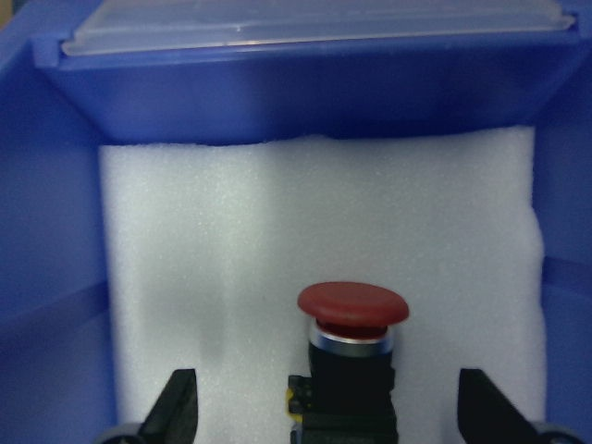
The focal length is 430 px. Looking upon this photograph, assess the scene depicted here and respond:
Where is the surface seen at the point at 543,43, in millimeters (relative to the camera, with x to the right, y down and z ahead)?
(76, -56, 132)

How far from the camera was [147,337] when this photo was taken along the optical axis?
0.170 m

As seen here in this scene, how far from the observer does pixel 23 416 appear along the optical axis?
12.0 centimetres

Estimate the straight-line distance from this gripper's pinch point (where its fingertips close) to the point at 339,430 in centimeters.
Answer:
2.1

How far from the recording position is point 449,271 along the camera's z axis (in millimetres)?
171

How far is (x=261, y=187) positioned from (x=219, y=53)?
54 millimetres

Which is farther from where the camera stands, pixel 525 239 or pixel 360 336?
pixel 525 239

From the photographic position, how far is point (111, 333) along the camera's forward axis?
0.554ft

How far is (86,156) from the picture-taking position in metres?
0.157

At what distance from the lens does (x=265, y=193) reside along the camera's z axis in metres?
0.169

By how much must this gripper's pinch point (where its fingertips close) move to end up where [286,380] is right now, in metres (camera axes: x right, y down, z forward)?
(-0.017, 0.005, 0.011)

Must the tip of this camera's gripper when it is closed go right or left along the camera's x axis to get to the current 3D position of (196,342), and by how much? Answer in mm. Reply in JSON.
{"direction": "left", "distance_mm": 53}

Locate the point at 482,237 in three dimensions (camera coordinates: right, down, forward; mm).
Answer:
(73, 5, 170)

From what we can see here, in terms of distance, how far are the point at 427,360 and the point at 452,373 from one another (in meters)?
0.012

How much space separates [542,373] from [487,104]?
10.9cm

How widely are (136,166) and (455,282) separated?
0.134 m

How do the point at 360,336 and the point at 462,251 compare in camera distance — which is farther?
the point at 462,251

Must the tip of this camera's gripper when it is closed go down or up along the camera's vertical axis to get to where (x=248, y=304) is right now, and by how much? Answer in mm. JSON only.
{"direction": "up", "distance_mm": 25}

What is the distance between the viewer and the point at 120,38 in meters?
0.132

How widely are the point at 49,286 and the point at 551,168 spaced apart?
179 mm

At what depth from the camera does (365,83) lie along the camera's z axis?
14.5 centimetres

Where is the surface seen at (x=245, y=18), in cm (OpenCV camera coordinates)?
(-1.7, -6.6, 13.8)

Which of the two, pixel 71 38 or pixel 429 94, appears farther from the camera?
pixel 429 94

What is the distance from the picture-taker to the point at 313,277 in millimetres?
170

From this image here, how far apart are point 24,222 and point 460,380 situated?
14.5 cm
